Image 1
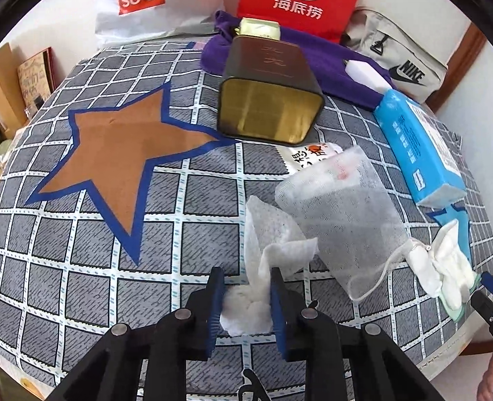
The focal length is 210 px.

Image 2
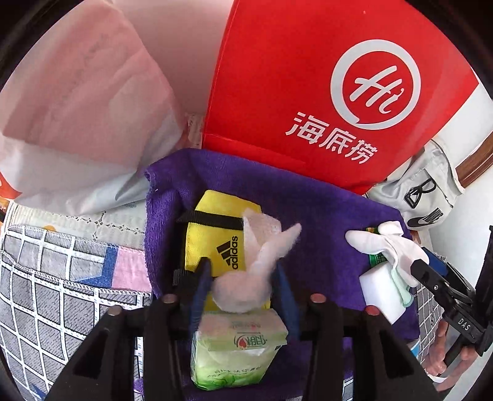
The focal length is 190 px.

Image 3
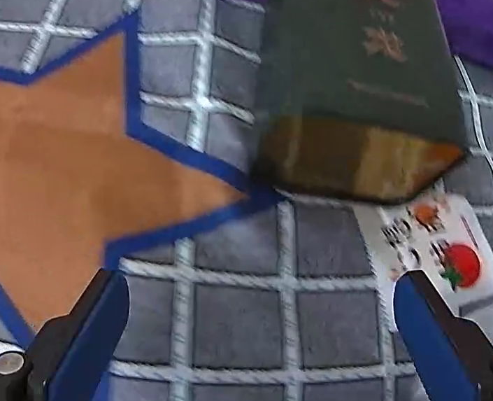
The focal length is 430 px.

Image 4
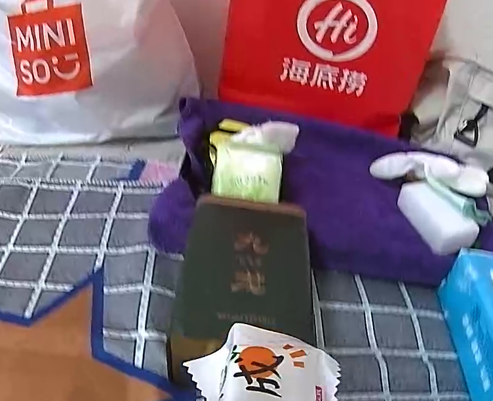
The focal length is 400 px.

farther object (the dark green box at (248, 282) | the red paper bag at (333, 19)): The red paper bag.
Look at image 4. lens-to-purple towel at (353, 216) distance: 38.4 cm.
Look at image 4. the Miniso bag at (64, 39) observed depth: 31.8 cm.
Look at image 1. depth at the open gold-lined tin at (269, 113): 15.8 cm.
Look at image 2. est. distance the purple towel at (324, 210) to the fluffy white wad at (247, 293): 15.1 cm.
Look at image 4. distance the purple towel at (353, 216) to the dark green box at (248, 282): 19.3 cm.
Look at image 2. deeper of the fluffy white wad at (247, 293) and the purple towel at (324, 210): The purple towel.
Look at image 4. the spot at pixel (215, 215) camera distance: 26.6 cm.
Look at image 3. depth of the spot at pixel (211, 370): 15.2 cm.
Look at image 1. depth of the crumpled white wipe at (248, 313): 10.0 cm.
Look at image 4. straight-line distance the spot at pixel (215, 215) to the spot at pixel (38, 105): 24.3 cm.
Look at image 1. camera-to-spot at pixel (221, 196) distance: 14.8 cm.
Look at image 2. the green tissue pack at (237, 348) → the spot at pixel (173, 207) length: 10.5 cm.
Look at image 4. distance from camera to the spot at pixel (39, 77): 34.2 cm.
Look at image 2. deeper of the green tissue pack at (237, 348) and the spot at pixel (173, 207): The spot at pixel (173, 207).
